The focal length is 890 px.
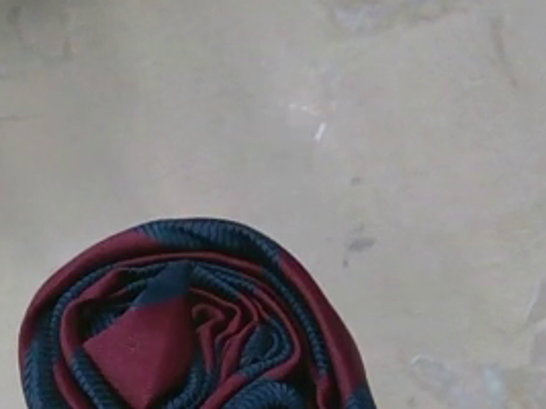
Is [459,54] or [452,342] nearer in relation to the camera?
[452,342]

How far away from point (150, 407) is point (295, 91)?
278 mm

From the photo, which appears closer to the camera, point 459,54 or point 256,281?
point 256,281

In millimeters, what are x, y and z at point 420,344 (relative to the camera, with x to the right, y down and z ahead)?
(60, 58, 364)

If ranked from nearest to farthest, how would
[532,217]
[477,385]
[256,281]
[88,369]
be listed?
1. [88,369]
2. [256,281]
3. [477,385]
4. [532,217]

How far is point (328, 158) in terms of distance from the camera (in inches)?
15.35

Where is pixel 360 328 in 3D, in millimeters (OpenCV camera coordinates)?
(36, 51, 365)

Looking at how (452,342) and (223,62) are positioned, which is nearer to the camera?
(452,342)

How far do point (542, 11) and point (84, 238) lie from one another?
22.8 centimetres

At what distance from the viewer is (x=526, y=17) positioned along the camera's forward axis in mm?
419

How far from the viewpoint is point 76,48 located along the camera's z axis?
0.401 meters

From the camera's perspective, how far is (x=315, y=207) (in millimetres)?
382

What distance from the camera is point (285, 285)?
15.7cm

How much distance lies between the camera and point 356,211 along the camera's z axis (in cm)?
38.2

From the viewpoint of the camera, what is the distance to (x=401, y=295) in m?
0.371

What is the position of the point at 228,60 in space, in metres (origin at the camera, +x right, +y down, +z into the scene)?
(-0.021, -0.063, 0.403)

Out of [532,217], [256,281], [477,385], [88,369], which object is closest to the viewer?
[88,369]

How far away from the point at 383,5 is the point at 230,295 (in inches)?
11.32

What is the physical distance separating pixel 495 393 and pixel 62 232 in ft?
0.625

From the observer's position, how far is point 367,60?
1.335 feet

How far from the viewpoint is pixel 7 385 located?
0.348 m

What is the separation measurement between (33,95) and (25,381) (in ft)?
0.894

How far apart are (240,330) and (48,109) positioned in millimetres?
266
